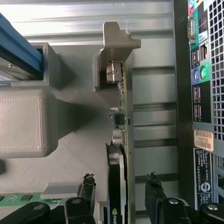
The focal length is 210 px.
Question: At what distance from the camera does the gpu @ (114, 214) appear?
Answer: 15.5 cm

Question: Depth comparison between the spot at (111, 58) and the tray @ (73, 112): which is farther?
Answer: the tray @ (73, 112)

Question: What depth would a depth sensor at the camera report for the spot at (15, 66)?
Answer: 14.6 cm

Question: How far is the gpu @ (114, 214) from the tray @ (73, 112)?
Answer: 11.0 cm

Question: does the spot at (101, 0) sit further than 20 cm away from the lens
(yes/no)
Answer: yes

Question: How far does the camera sit from the spot at (138, 150)?
Answer: 23.7 cm

